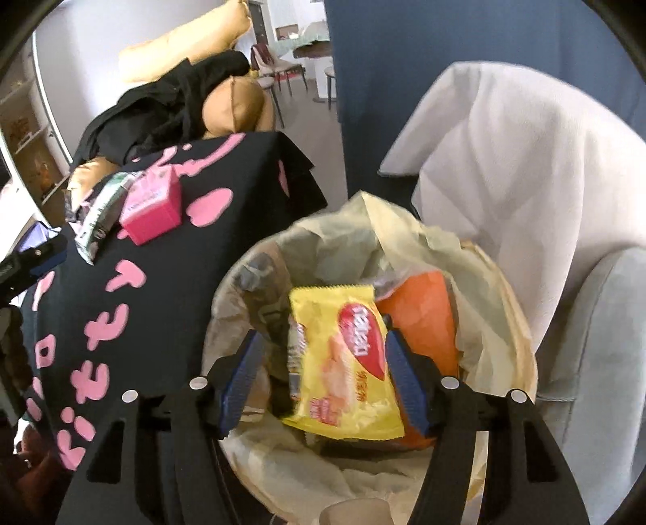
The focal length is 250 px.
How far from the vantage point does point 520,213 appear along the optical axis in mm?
125

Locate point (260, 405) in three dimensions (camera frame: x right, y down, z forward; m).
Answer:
(-0.042, 0.087, 0.143)

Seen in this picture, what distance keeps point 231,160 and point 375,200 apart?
0.916 feet

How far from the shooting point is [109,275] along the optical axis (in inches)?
9.03

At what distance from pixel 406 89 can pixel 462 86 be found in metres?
0.098

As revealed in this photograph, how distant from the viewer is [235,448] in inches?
4.41

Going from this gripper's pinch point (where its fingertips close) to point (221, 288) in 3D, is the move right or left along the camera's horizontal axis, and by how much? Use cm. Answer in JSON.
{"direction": "left", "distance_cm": 8.6}

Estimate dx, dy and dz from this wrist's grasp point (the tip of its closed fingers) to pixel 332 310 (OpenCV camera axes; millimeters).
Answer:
(5, -9, 47)

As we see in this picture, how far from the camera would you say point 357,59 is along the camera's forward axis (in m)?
0.247

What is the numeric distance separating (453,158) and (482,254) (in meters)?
0.087

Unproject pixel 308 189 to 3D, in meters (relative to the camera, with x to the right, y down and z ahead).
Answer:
(-0.036, -0.193, 0.559)

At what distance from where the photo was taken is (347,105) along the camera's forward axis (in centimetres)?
31.0

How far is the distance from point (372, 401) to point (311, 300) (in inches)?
3.36

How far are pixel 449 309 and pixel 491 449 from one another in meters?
0.124

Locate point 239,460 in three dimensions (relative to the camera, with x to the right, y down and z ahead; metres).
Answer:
(-0.049, 0.110, 0.109)

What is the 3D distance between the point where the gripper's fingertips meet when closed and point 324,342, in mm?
36

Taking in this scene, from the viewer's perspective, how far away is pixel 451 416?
2.24 inches

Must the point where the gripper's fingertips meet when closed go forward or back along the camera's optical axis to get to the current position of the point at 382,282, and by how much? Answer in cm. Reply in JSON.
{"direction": "forward", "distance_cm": 6.7}

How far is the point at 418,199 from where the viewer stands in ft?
0.785

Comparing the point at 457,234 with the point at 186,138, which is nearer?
the point at 457,234

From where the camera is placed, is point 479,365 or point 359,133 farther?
point 359,133

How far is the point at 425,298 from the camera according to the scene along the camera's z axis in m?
0.175

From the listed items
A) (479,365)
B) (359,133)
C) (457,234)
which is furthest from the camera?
(359,133)

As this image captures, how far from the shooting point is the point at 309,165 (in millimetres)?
525

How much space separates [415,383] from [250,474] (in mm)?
112

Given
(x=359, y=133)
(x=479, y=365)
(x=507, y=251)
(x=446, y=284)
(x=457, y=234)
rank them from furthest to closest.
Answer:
(x=359, y=133) > (x=457, y=234) > (x=446, y=284) > (x=507, y=251) > (x=479, y=365)
